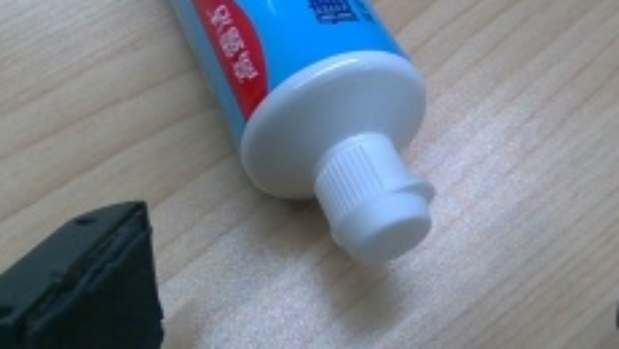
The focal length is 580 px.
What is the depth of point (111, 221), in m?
0.087
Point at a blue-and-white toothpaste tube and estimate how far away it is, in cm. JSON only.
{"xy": [312, 73], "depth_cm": 9.8}
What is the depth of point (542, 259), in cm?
12.7
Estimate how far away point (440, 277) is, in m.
0.124
